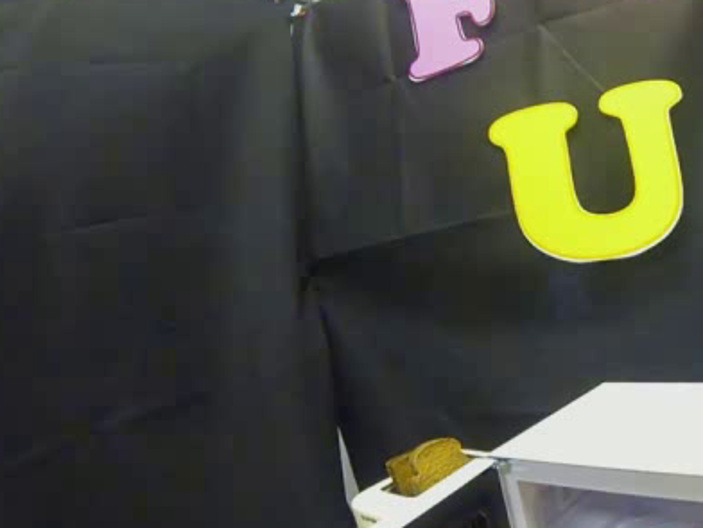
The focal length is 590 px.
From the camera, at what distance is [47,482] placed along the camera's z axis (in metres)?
1.06

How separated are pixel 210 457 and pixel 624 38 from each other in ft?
4.02

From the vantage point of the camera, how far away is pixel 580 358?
0.85 metres

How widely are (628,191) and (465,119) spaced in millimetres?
356

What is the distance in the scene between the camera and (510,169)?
94.4 cm

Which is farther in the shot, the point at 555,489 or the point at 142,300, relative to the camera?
the point at 142,300

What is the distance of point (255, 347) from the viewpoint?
1.28m

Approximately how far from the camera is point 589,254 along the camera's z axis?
0.83 metres

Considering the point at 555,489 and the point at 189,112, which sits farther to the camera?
the point at 189,112

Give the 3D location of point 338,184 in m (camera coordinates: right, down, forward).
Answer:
(-0.037, -0.201, 1.272)

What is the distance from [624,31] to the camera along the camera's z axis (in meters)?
0.79

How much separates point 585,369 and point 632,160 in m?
0.38

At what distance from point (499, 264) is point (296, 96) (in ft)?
2.65

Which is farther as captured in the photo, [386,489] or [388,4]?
[388,4]

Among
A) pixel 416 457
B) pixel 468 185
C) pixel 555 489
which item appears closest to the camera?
pixel 555 489

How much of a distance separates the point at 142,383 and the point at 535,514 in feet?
3.02

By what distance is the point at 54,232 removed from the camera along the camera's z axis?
1096 millimetres

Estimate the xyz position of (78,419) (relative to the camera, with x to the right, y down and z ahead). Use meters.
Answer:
(-0.604, 0.315, 1.091)

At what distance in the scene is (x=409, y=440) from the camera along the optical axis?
3.668 ft

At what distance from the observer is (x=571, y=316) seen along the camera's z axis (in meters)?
0.86

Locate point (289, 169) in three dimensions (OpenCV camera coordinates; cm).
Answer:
(-15.9, -26.3, 139.2)

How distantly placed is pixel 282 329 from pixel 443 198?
1.660ft

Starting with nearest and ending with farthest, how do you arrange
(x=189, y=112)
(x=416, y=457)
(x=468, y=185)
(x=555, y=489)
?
(x=555, y=489) < (x=416, y=457) < (x=468, y=185) < (x=189, y=112)
